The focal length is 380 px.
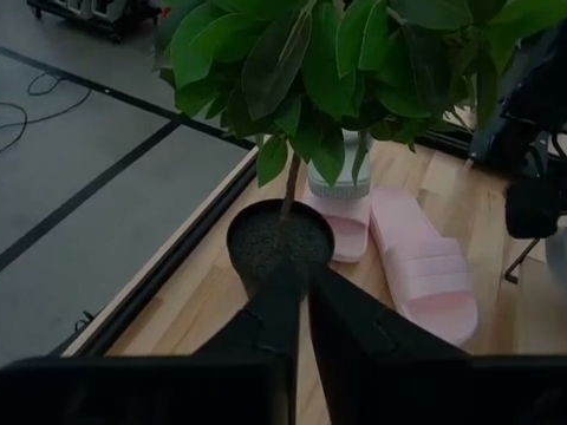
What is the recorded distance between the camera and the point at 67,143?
2.052 m

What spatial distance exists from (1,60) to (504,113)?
3192 mm

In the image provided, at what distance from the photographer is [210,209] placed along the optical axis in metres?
0.570

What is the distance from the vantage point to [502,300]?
20.05 inches

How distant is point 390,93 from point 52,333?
1530 mm

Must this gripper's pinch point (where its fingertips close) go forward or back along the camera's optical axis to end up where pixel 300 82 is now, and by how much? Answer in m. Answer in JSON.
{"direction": "forward", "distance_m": 0.067}

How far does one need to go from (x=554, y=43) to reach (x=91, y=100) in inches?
96.05

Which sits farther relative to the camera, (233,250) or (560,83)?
(560,83)

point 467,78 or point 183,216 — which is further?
point 183,216

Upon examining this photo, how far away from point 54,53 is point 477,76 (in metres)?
3.259

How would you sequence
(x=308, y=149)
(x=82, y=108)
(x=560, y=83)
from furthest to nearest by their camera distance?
(x=82, y=108), (x=560, y=83), (x=308, y=149)

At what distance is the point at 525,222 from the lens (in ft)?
1.166

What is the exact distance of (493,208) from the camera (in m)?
0.626

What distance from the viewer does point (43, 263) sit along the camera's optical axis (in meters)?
1.528

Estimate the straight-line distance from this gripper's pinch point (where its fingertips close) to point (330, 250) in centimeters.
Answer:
32.5

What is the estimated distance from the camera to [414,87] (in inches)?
7.08

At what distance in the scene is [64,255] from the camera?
156.1 centimetres

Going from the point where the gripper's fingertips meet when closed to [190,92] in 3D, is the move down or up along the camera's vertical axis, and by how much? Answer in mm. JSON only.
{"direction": "up", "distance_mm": 77}

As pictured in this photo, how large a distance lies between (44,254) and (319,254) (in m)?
1.545

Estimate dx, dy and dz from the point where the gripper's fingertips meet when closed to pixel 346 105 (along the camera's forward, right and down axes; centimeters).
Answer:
(5.9, 2.2, -6.7)

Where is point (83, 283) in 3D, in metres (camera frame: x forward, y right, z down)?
(1.476, -0.794, 0.283)

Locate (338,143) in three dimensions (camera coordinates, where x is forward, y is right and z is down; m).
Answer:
(0.212, 0.030, -0.038)

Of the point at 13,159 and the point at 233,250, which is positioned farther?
the point at 13,159

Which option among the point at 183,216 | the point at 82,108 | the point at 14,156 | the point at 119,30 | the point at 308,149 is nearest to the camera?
the point at 308,149

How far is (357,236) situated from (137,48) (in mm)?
2886

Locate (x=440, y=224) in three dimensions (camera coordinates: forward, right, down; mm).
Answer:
(595, 239, 19)

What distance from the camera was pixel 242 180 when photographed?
0.618 metres
